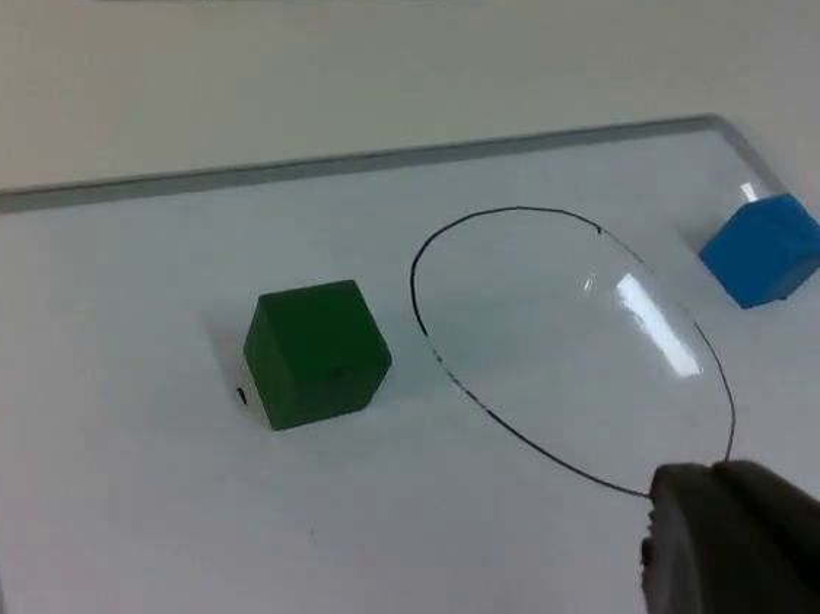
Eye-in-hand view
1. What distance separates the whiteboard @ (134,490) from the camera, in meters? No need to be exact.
0.39 meters.
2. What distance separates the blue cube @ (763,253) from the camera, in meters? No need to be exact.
0.56 meters.
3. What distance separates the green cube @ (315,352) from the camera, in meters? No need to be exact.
0.40 meters.
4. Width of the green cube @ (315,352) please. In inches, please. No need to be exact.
3 inches.
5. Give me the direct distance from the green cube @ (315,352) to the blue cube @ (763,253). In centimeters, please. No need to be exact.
32 centimeters.
